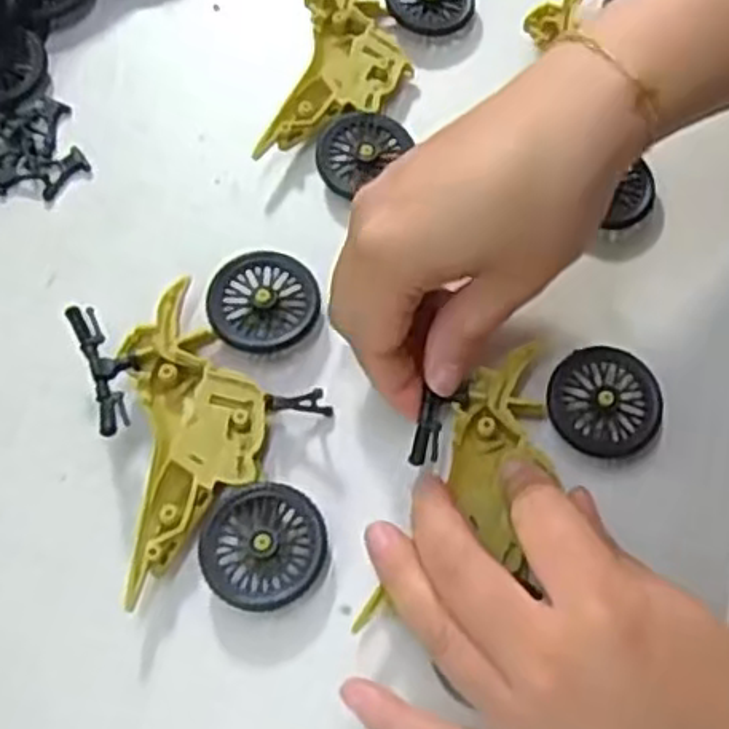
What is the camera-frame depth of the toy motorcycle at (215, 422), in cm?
30.7
